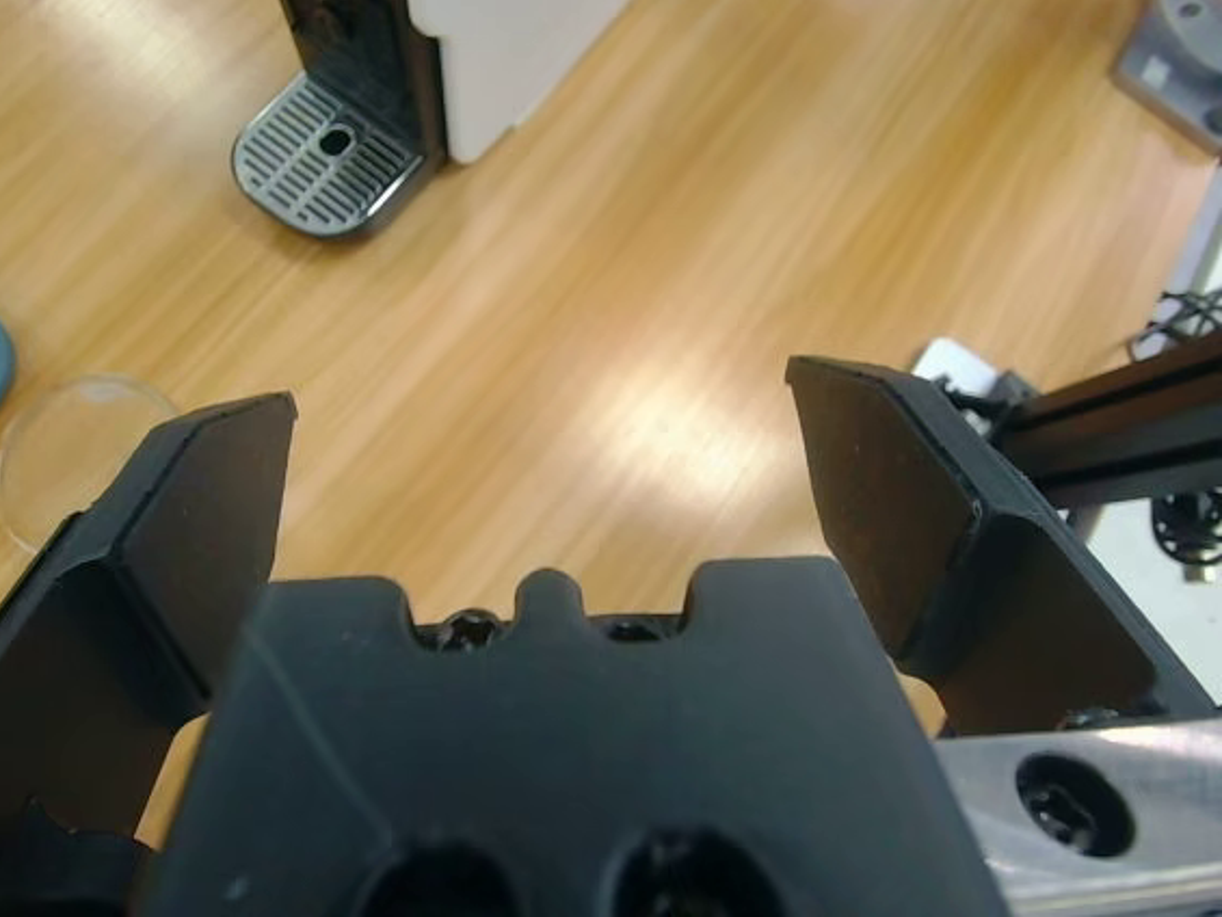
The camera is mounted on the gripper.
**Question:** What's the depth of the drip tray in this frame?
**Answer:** Around 331 millimetres.

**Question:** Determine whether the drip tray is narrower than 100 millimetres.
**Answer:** Yep.

